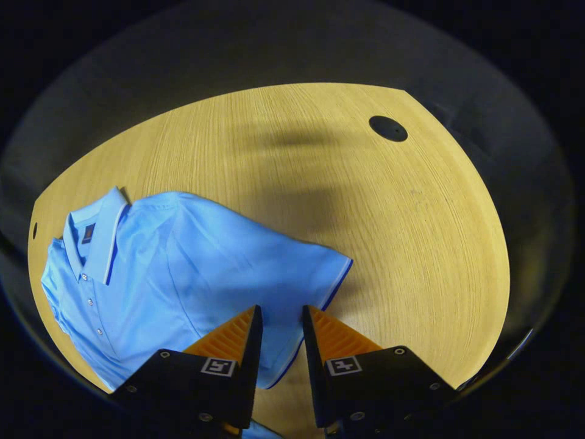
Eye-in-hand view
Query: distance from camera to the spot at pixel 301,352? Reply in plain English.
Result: Close to 11.3 cm.
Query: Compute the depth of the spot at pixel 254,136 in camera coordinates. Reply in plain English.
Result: About 17.9 cm.
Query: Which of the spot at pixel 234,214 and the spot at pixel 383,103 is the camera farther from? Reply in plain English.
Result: My answer is the spot at pixel 383,103.
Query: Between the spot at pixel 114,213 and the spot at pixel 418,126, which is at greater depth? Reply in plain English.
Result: The spot at pixel 418,126, I'd say.
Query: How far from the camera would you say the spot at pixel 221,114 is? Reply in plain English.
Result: About 19.5 cm.
